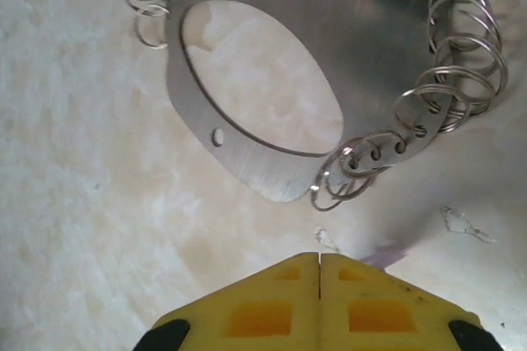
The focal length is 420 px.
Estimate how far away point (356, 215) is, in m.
0.15
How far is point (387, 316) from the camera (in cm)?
7.1
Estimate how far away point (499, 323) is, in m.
0.12
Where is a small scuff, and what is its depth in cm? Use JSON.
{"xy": [461, 223], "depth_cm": 12.8}
